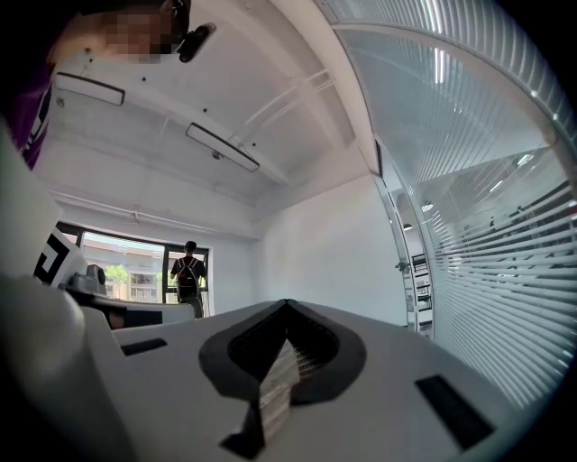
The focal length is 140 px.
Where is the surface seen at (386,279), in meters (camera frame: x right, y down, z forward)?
(1.351, 0.650, 1.606)

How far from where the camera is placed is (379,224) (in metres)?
1.786

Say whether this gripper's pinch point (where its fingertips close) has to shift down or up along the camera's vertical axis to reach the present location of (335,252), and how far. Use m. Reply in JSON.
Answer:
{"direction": "down", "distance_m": 0.264}

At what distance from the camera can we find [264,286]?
2.881 meters

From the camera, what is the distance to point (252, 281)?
312.6 centimetres

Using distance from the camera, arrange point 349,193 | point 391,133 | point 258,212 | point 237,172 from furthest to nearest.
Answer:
point 258,212 > point 237,172 > point 349,193 > point 391,133

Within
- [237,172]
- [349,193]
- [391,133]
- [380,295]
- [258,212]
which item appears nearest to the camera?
[391,133]

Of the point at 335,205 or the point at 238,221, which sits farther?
the point at 238,221

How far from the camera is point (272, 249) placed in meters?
2.910

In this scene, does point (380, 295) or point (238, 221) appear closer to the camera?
point (380, 295)

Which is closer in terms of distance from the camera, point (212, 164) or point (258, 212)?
point (212, 164)

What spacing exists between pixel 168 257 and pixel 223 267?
1.115m

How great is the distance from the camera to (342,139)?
7.283 feet

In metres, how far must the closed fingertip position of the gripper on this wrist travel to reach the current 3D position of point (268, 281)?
2.951

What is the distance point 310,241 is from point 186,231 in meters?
2.415

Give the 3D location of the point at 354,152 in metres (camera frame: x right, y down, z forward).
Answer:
(1.266, -1.551, 2.256)

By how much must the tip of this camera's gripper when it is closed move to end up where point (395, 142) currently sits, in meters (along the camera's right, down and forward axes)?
(0.759, -0.693, 0.608)

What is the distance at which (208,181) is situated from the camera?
2.671 metres

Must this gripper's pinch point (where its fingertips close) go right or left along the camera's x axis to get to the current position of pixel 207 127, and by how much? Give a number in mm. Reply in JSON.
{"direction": "left", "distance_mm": 1149}

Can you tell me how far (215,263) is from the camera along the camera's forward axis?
8.593ft

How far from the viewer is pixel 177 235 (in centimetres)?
215.8

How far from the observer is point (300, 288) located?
2.368 meters

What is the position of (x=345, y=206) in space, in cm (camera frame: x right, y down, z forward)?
(93.5, -43.4, 212.8)

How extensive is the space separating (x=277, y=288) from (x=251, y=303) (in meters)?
0.894

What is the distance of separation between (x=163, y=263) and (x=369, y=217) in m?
3.572

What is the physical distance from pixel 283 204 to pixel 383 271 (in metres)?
2.341

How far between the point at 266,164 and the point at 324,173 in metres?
1.160
